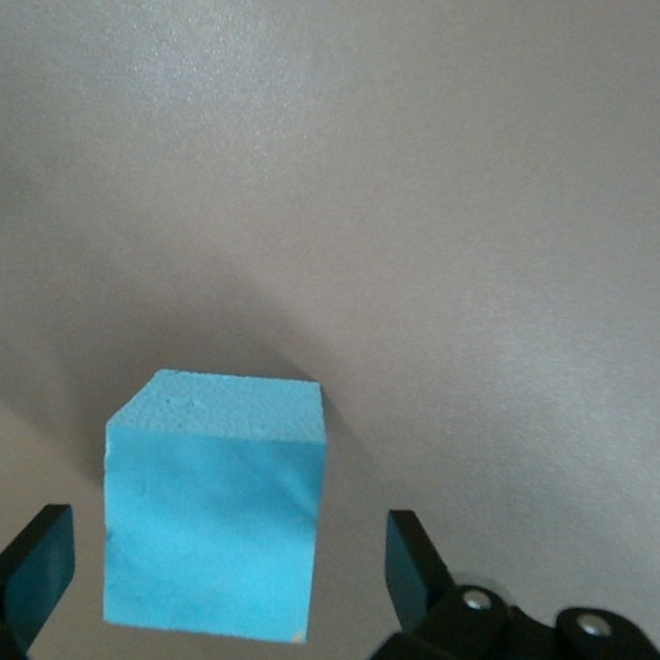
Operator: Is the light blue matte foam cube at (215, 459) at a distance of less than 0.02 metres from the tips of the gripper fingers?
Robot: No.
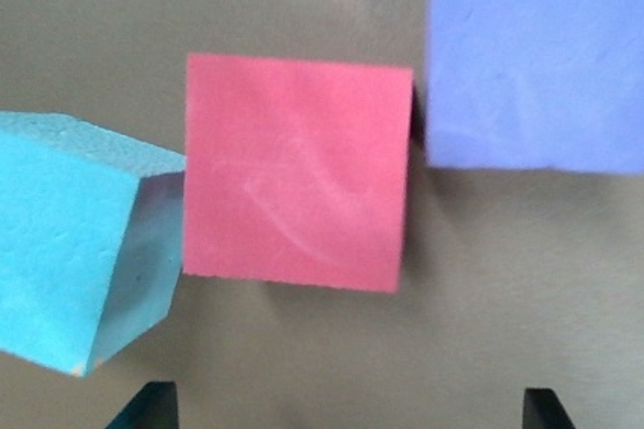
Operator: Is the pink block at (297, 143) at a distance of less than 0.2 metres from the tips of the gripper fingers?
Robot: Yes.
